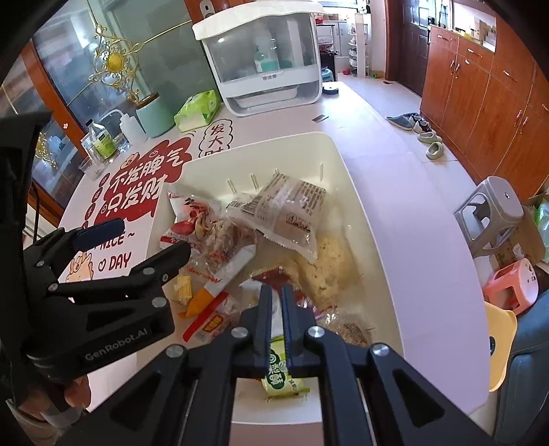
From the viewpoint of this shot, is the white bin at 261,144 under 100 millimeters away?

no

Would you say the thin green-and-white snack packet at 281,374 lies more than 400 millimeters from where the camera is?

no

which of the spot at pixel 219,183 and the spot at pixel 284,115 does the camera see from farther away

spot at pixel 284,115

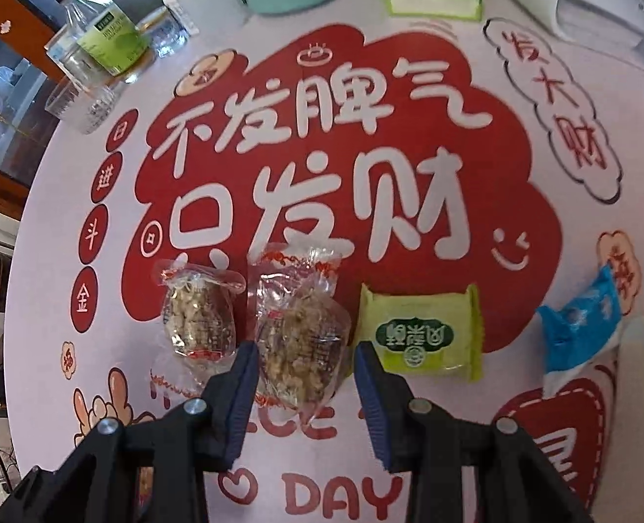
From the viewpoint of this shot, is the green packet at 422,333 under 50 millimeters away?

no

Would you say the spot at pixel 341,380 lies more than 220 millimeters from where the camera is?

no

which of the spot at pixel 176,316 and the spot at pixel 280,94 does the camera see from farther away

spot at pixel 280,94

